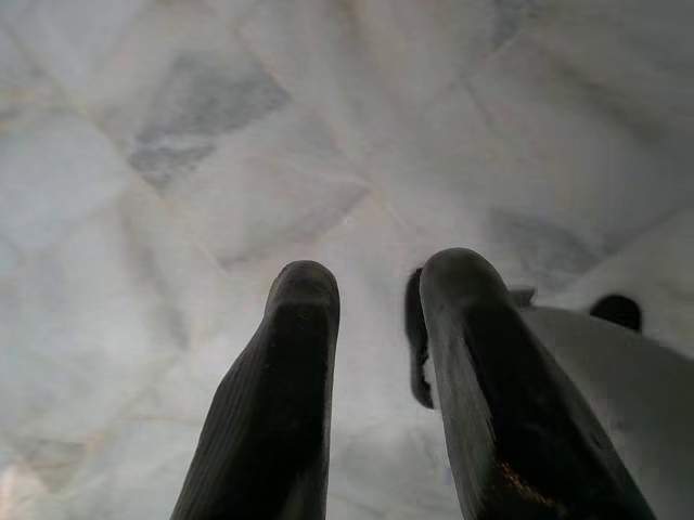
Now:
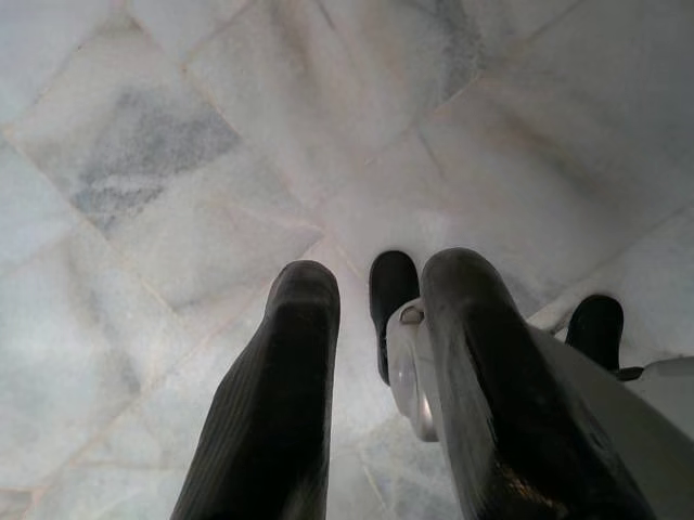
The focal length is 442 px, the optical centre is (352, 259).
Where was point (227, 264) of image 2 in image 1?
[274, 220]
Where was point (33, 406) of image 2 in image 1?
[88, 360]
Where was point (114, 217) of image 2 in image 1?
[168, 175]
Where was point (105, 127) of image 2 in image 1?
[161, 89]
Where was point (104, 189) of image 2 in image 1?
[159, 148]
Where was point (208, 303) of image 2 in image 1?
[256, 259]
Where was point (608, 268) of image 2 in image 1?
[671, 220]
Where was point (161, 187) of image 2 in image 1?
[212, 146]
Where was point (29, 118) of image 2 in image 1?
[93, 83]
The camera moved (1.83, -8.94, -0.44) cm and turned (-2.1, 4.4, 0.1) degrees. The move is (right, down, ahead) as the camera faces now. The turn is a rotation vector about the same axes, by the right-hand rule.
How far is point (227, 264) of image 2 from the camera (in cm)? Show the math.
In image 1: (274, 220)
Lens distortion: small
With the camera's turn undone = (274, 220) rotated by (2.1, -4.4, -0.1) degrees = (238, 203)
Disparity in y = 203 − 264 = -61 px
Pixels from centre = 203 − 259 = -56 px
Depth = (focal length × move down − pixels from centre × move ahead) / disparity = (442 × (-8.94) − (-56) × (-0.44)) / (-61) = (-3951.48 − 24.64) / (-61) = -3976.12 / (-61) = 65.2 cm
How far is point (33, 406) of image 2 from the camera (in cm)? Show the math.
In image 1: (88, 360)
Lens distortion: small
With the camera's turn undone = (88, 360) rotated by (2.1, -4.4, -0.1) degrees = (42, 348)
Disparity in y = 348 − 406 = -58 px
Pixels from centre = 348 − 259 = 89 px
Depth = (focal length × move down − pixels from centre × move ahead) / disparity = (442 × (-8.94) − 89 × (-0.44)) / (-58) = (-3951.48 − (-39.16)) / (-58) = -3912.32 / (-58) = 67.5 cm
